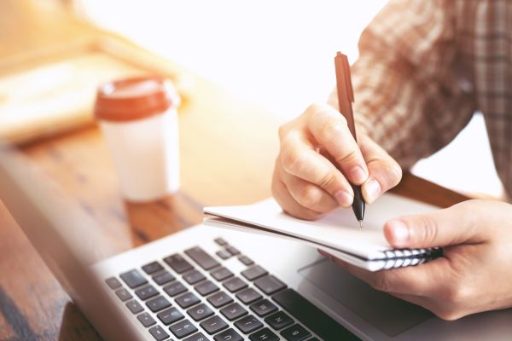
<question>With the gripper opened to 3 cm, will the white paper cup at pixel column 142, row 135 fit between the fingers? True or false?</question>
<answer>False.</answer>
